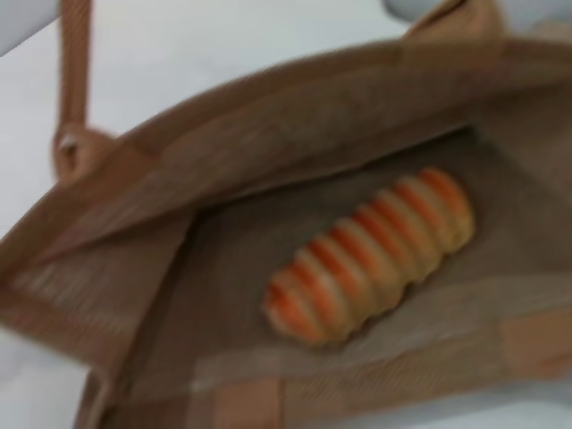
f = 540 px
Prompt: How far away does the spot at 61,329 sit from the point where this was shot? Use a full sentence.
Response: The depth of the spot at 61,329 is 25.8 cm.

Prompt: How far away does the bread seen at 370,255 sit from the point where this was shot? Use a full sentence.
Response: The depth of the bread seen at 370,255 is 31.5 cm.

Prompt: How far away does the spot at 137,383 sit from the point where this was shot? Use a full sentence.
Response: The depth of the spot at 137,383 is 32.1 cm.

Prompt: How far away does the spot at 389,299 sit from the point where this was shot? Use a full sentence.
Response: The depth of the spot at 389,299 is 32.1 cm.

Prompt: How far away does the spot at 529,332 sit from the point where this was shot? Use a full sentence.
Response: The depth of the spot at 529,332 is 29.3 cm.

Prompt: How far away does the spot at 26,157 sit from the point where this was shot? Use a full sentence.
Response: The depth of the spot at 26,157 is 57.8 cm.

